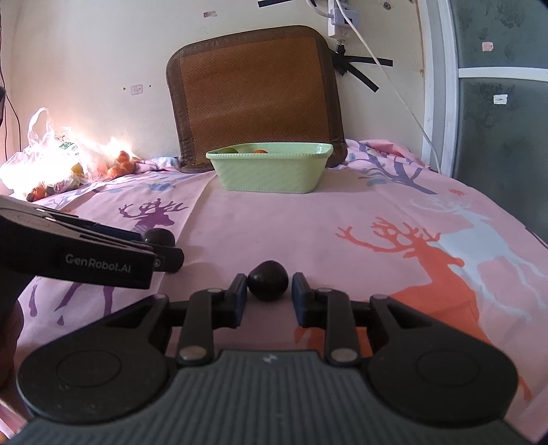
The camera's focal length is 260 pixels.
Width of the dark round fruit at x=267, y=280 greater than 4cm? Nope
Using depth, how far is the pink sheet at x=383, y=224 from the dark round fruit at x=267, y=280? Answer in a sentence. Between the pink sheet at x=383, y=224 and the dark round fruit at x=267, y=280, the distance is 15.4cm.
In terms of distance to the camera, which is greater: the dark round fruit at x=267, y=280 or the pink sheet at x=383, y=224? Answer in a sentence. Of the dark round fruit at x=267, y=280 and the pink sheet at x=383, y=224, the one with the larger depth is the pink sheet.
